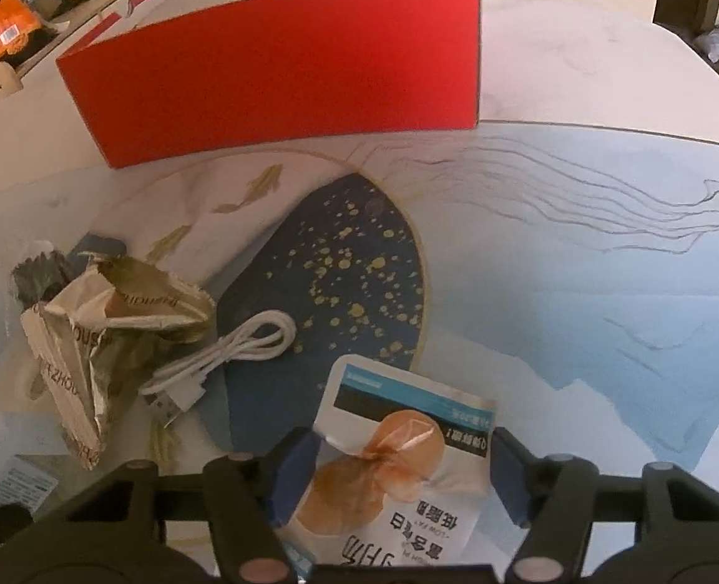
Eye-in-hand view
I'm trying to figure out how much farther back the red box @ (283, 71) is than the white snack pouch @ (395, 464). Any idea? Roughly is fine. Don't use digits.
Five inches.

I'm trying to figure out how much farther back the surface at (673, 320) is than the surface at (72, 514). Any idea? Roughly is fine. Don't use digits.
Five inches.

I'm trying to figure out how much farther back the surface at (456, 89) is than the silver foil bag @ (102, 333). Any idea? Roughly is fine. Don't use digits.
Three inches.

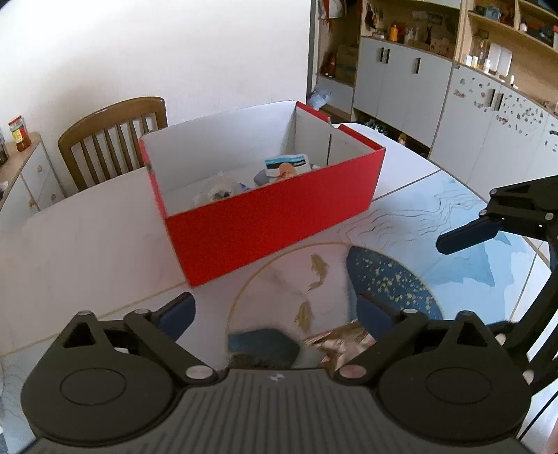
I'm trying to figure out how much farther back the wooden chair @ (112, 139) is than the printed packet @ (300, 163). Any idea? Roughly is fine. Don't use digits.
Nineteen inches.

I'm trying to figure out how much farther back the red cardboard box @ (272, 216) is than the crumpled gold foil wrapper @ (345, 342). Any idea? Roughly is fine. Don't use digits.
Three inches.

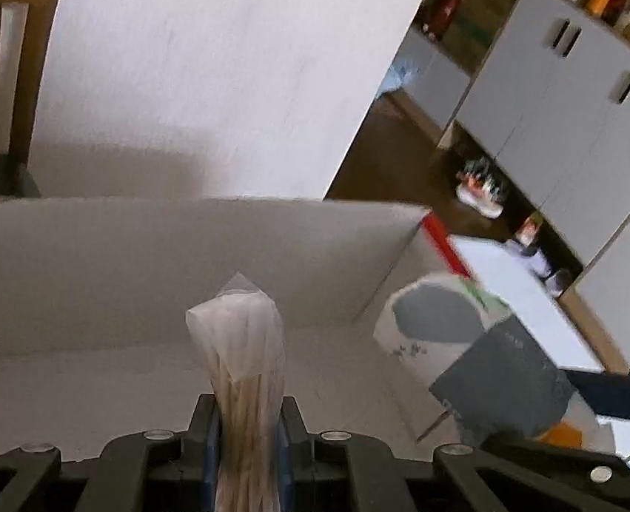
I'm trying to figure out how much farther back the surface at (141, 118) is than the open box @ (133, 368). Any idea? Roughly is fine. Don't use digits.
Twenty-nine inches.

